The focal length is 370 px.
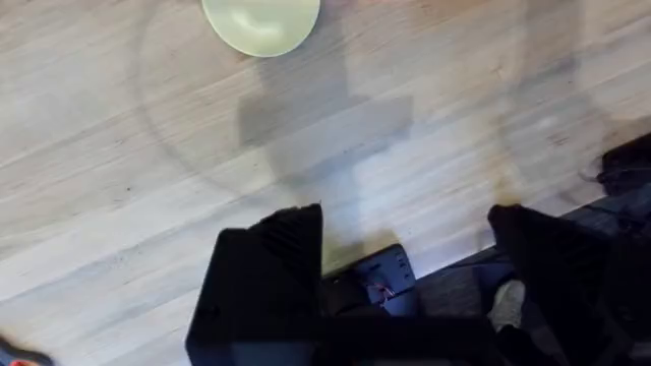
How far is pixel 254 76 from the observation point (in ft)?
1.302

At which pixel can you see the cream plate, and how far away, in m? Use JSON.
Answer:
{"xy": [261, 23], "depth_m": 0.376}

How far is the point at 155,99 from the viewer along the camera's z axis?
15.33 inches

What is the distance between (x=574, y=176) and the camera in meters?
0.507

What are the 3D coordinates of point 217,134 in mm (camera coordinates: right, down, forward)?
(-117, -58, 413)

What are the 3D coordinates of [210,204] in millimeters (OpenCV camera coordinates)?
(-134, 22, 441)

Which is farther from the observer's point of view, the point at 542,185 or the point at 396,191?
the point at 542,185

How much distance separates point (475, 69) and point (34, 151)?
0.494m

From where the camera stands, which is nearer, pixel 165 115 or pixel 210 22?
pixel 210 22

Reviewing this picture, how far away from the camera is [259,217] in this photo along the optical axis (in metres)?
0.456

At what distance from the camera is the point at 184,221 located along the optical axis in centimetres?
44.4

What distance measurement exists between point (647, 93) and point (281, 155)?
476 mm

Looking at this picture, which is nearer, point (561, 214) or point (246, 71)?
point (246, 71)

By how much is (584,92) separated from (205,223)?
49.6 centimetres

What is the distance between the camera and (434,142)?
1.497ft

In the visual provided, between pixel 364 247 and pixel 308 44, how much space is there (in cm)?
26.5

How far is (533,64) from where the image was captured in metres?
0.439

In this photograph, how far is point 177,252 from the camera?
1.502 ft
